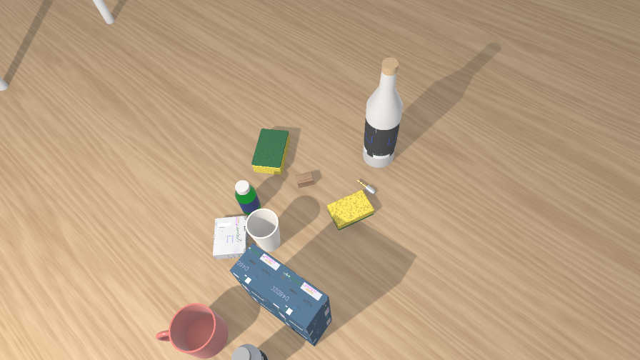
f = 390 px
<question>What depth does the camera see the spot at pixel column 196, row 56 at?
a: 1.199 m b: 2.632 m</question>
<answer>a</answer>
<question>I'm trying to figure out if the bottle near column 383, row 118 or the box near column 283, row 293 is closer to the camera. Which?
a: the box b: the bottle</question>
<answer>a</answer>
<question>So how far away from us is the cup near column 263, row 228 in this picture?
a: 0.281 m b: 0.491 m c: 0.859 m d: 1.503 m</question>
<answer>c</answer>
